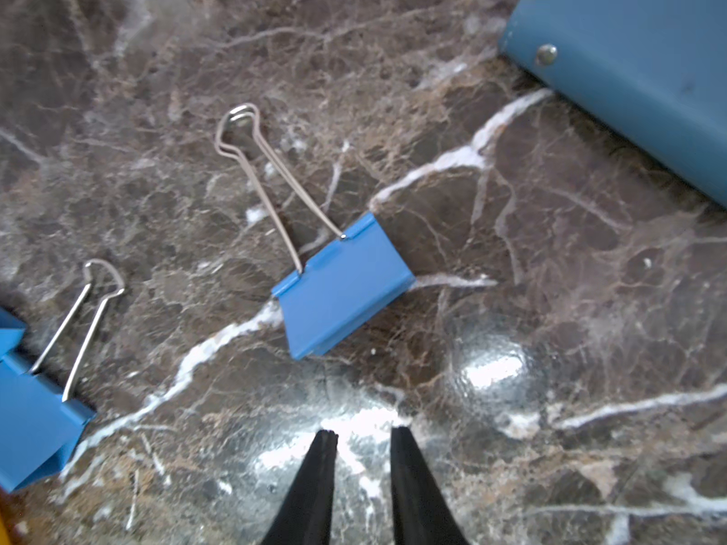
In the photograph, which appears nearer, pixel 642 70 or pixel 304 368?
pixel 642 70

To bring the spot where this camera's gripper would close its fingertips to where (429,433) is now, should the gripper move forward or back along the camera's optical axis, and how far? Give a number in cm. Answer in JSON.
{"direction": "forward", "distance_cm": 3.4}

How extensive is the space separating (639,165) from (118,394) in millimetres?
238

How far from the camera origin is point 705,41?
0.294 feet

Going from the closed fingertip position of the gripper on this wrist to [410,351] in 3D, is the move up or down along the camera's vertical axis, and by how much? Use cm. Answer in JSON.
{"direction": "up", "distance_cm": 2.0}

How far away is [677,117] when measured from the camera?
3.72 inches

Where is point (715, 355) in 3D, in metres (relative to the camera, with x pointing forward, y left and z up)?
(0.116, -0.130, -0.029)

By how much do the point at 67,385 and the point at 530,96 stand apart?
23.4 cm

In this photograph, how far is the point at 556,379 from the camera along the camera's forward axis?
0.122 meters

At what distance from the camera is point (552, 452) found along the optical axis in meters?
0.125

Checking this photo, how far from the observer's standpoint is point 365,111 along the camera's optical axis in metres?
0.121

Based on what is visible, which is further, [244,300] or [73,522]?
[73,522]

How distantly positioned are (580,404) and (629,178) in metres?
0.082

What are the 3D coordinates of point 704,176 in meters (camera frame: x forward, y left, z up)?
(0.101, -0.110, 0.029)

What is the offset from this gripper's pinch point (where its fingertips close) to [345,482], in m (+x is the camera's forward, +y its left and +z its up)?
(0.040, 0.007, -0.036)

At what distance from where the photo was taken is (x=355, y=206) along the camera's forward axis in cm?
12.4

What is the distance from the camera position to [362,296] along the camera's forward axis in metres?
0.104

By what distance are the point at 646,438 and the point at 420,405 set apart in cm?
8.7

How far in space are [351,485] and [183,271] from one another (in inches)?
4.58

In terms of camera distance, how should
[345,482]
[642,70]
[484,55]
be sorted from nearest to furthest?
[642,70], [484,55], [345,482]

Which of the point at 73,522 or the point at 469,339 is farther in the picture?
the point at 73,522

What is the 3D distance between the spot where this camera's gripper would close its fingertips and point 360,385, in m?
0.036

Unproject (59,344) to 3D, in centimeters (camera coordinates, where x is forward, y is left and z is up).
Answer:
(14.5, 14.8, -3.3)

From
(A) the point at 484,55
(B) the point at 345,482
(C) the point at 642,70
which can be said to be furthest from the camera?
(B) the point at 345,482

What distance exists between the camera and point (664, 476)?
0.398 feet

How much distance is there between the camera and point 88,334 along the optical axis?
140mm

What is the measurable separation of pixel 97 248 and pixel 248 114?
0.092 meters
